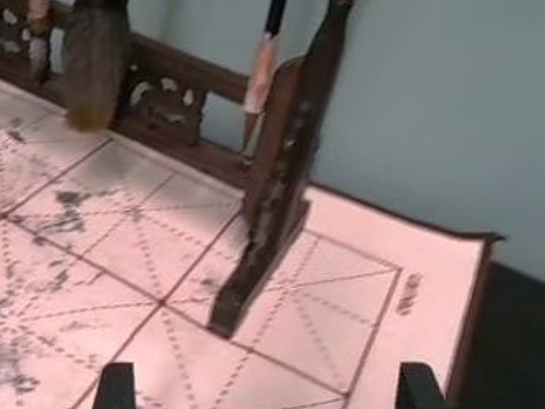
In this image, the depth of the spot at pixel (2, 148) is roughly 38.5 cm.
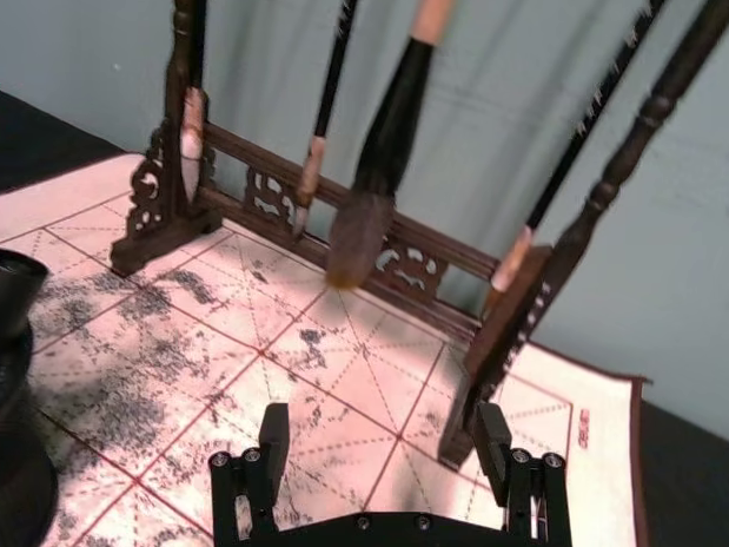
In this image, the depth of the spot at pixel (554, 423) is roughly 31.0 cm.
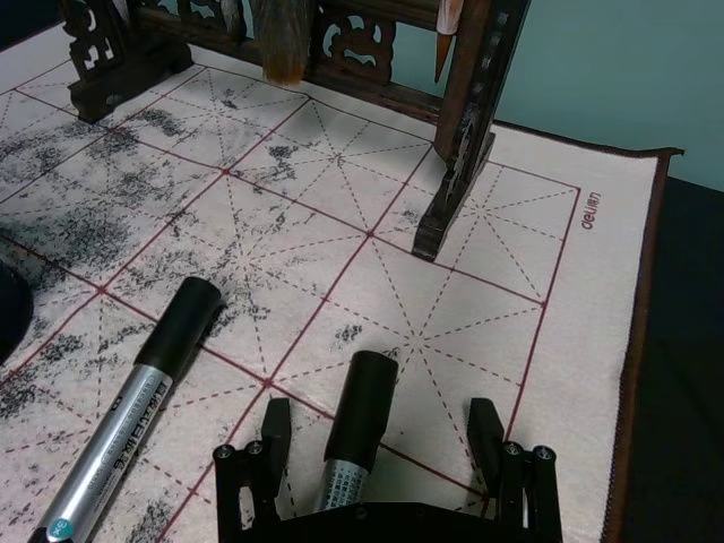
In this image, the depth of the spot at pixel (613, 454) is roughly 17.7 cm.
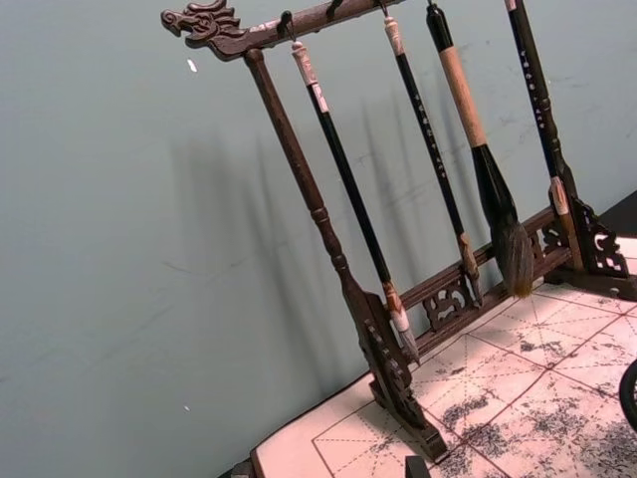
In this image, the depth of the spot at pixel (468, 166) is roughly 60.6 cm.
